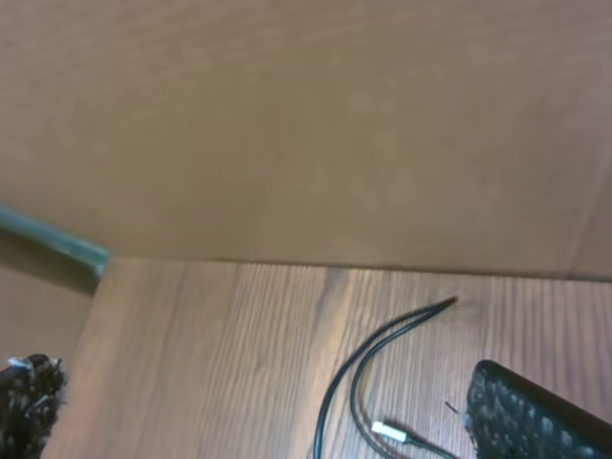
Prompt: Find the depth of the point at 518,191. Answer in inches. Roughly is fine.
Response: About 10 inches.

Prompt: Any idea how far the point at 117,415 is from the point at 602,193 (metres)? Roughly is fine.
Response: About 0.55 metres, straight-line.

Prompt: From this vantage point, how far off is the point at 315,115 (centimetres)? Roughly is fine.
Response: Maybe 21 centimetres.

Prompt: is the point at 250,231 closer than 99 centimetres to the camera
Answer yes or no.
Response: yes

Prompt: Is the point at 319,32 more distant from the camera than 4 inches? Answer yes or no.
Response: yes

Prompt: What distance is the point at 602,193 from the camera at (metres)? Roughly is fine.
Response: Depth: 0.25 metres.

